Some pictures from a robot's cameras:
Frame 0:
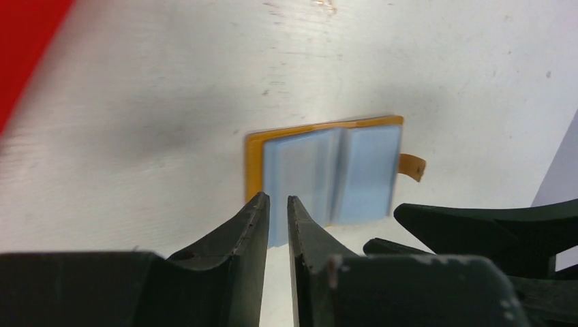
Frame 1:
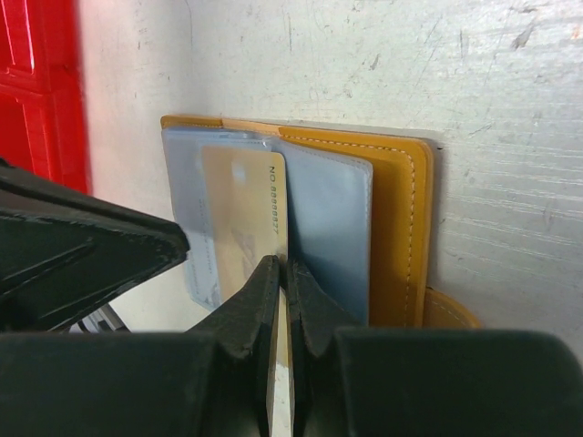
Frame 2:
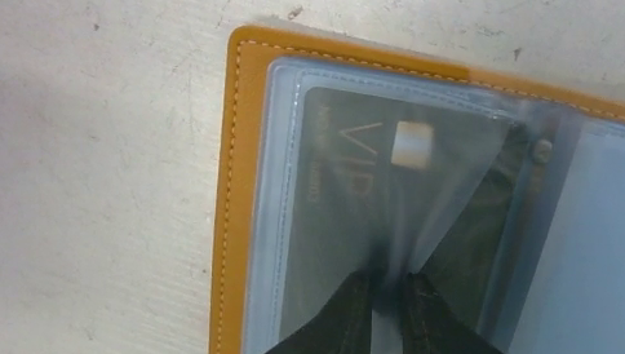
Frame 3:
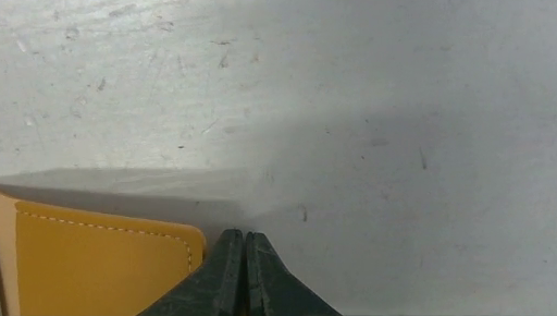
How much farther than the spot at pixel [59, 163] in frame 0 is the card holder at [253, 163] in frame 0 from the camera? 6 cm
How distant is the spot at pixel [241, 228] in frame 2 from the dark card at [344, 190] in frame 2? 3 cm
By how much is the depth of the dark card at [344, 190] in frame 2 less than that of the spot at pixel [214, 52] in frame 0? 3 cm
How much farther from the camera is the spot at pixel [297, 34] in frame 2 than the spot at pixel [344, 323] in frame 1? 6 cm
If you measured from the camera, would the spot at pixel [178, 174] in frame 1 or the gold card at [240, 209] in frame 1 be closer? The gold card at [240, 209] in frame 1
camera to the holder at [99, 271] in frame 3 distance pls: 13 cm
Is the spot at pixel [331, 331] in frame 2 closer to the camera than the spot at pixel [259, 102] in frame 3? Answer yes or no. Yes
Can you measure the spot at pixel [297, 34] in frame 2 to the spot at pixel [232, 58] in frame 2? 2 cm
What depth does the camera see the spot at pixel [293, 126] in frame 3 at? 14 cm
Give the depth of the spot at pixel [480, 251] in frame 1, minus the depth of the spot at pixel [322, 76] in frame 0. -13 cm
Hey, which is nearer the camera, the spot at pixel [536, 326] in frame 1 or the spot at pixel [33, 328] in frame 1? The spot at pixel [536, 326] in frame 1
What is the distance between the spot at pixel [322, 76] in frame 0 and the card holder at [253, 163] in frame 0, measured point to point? 8 cm
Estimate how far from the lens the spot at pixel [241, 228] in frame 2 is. 16 cm
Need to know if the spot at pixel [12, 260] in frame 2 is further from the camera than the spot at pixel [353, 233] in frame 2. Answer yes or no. Yes
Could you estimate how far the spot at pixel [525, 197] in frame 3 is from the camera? 15 cm
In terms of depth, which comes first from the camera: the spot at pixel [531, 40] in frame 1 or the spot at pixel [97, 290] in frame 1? The spot at pixel [531, 40] in frame 1
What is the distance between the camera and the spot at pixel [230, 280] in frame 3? 10 cm
